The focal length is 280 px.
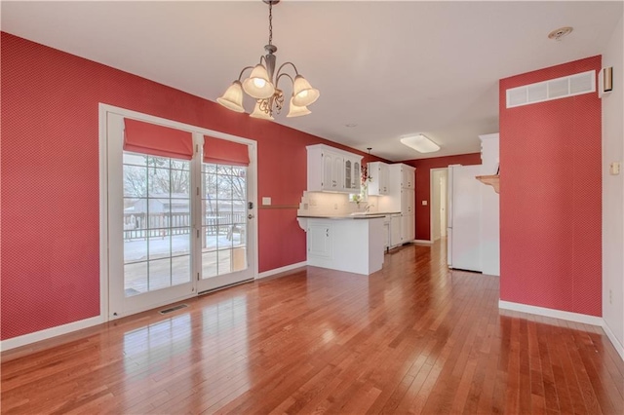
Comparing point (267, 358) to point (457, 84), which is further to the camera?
point (457, 84)

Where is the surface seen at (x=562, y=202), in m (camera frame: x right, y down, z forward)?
(2.53, -0.05, 2.81)

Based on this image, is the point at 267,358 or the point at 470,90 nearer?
the point at 267,358

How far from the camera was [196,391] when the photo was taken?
1768mm

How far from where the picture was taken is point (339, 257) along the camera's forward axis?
16.3 feet

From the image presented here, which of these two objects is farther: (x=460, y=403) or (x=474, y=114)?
(x=474, y=114)

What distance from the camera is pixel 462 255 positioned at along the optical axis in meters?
4.96

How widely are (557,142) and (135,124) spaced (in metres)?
4.45

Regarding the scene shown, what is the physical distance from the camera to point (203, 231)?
372 centimetres

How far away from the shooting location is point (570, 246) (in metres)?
2.77

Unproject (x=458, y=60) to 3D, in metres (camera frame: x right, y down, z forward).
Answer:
(1.44, -1.44, 2.73)

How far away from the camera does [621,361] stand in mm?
2059

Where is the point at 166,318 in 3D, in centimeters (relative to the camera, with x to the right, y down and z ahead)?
(-154, 117, 294)

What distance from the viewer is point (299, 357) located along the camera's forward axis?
2158 mm

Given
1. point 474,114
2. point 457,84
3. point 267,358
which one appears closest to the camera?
point 267,358

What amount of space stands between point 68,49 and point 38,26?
1.08 ft

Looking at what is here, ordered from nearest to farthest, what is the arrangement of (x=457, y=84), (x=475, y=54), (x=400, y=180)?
(x=475, y=54)
(x=457, y=84)
(x=400, y=180)

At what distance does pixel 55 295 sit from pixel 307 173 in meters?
4.04

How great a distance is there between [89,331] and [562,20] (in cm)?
482

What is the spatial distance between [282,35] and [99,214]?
247 centimetres

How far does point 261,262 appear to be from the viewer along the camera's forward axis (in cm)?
452

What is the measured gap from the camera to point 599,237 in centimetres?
263

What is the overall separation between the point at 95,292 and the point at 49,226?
76cm
